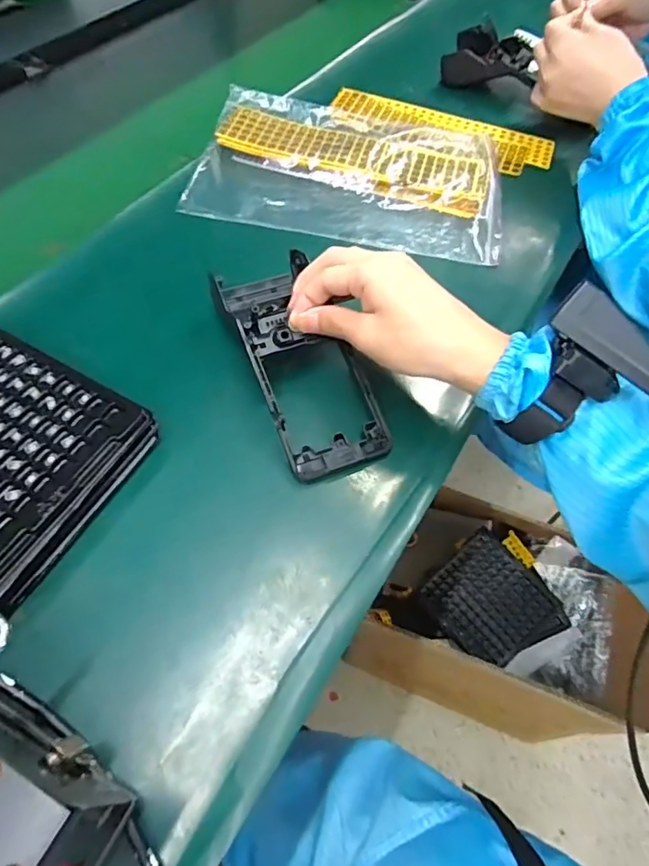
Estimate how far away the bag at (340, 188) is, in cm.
54.3
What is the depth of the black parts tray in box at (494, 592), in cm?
83.9
